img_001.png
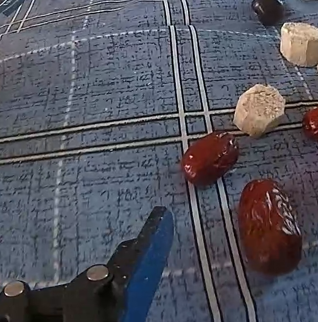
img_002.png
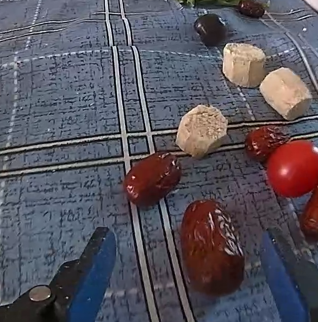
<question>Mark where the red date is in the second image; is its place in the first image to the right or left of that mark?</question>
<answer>right</answer>
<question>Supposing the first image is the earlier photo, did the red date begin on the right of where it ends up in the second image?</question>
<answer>yes</answer>
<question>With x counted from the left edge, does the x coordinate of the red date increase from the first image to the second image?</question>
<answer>no</answer>
